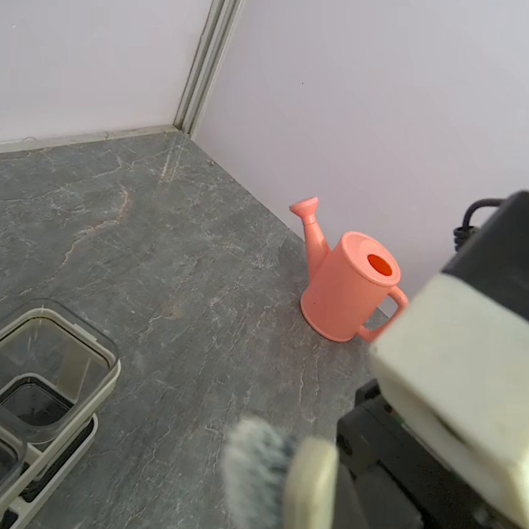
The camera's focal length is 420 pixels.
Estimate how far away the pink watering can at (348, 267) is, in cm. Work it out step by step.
Actual size ≈ 11.9 cm
Edge pixels: (309, 272), (396, 263)
Size in pixels = sqrt((396 - 309)^2 + (272 - 263)^2) = 87 px
Distance = focal length * actual size / size in pixels = 420 * 11.9 / 87 = 57.4 cm
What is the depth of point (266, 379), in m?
0.489
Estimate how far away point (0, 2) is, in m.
0.467
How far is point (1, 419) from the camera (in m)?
0.247
